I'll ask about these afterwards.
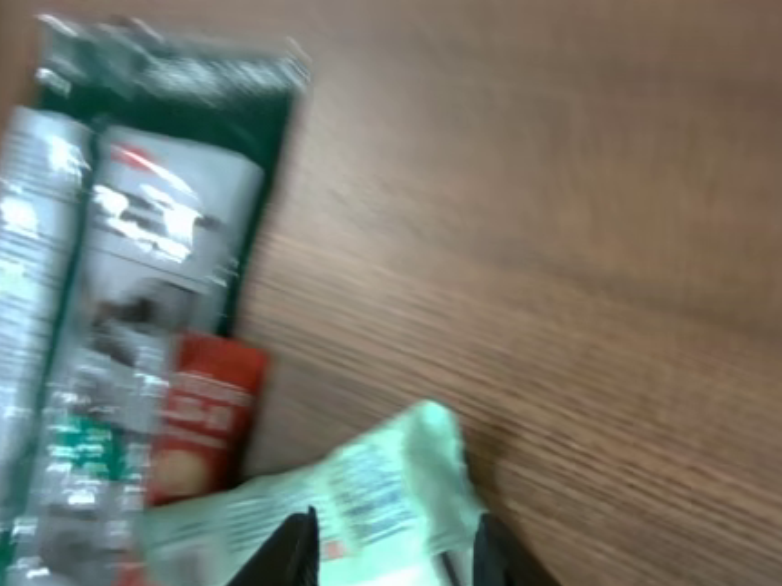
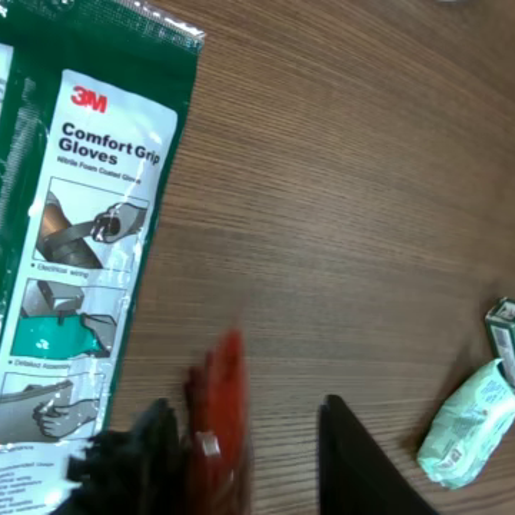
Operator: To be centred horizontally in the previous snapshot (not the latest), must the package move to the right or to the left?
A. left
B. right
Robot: B
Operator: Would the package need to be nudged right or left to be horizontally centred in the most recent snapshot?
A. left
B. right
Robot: A
